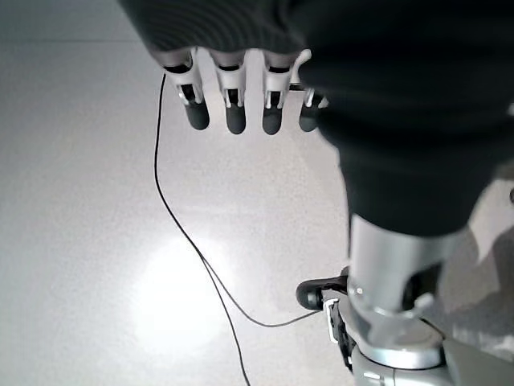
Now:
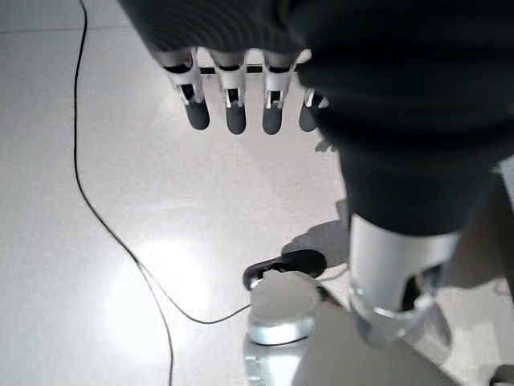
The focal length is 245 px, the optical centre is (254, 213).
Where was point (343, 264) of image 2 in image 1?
hidden
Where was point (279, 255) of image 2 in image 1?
[335, 272]
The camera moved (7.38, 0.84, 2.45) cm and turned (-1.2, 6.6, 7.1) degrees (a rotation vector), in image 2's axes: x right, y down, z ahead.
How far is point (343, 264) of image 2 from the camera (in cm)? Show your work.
Same point in image 1: hidden, so can't triangulate
Depth ~ 53.6 cm
